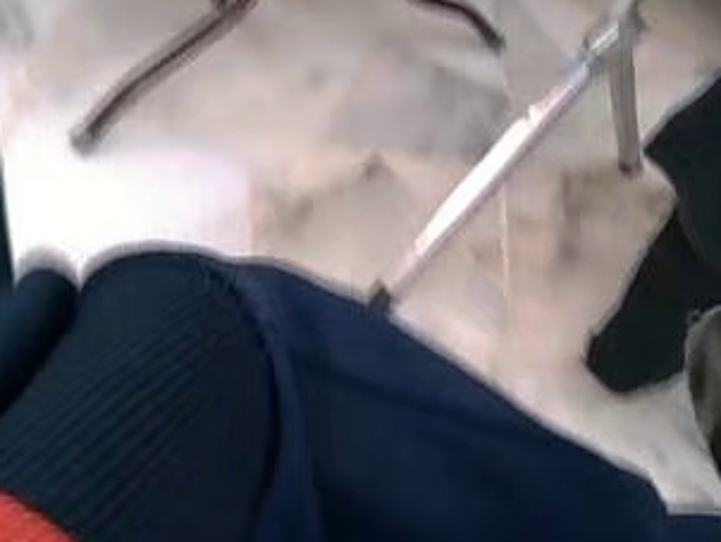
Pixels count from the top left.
How far apart, point to point, are the surface at <397, 421> and the surface at <232, 399>?
Answer: 3.3cm or so.
So how far away from us is the surface at <323, 137> in this picture?
Answer: Approximately 118.0cm.
Tell me the distance from the viewpoint to the surface at <376, 108>.
Answer: The depth is 122.9cm.
how far between the surface at <220, 1> and the surface at <376, 108>
Answer: About 25.0cm apart.
Tell me the distance from the viewpoint to the surface at <220, 1>.
Answer: 107.9cm.
How far into the scene is the surface at <232, 399>, counting from the camera?
Answer: I'd estimate 7.3cm.
